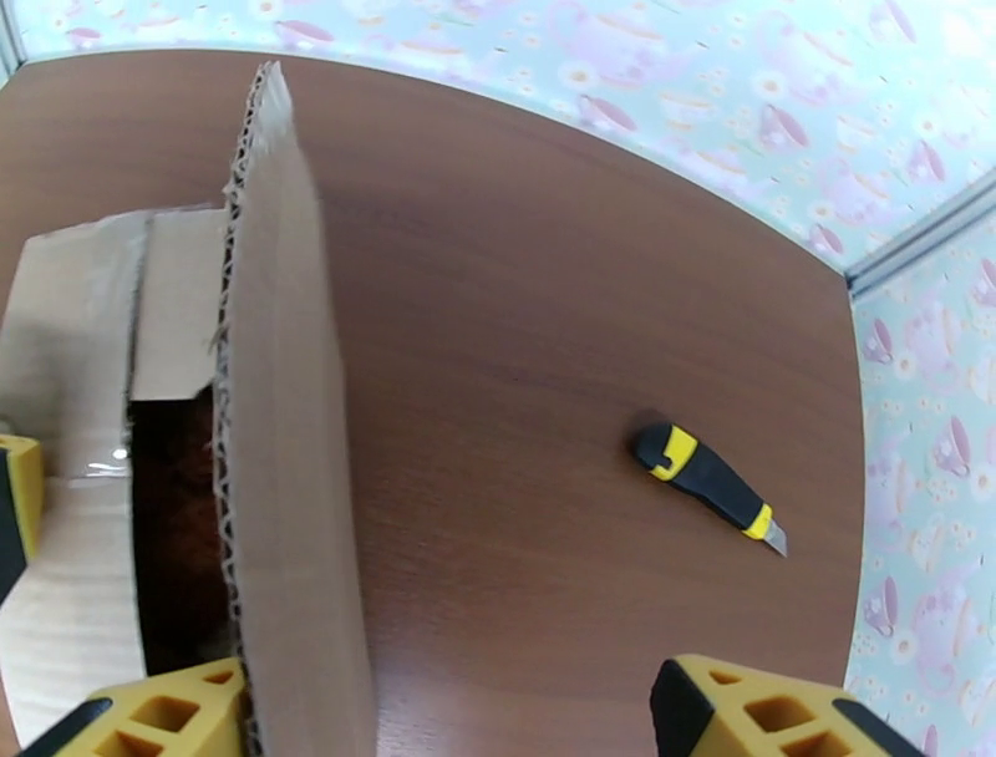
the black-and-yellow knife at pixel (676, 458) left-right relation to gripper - right
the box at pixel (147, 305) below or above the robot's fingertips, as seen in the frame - above
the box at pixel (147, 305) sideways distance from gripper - left 11.3 centimetres
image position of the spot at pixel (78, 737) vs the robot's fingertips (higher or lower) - lower
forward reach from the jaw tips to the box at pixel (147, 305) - 8.9 centimetres
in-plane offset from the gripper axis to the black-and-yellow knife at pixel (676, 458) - right 13.4 centimetres and down 9.9 centimetres
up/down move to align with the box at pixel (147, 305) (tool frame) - up 5.1 centimetres
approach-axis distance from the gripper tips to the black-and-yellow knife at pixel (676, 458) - 23.6 centimetres
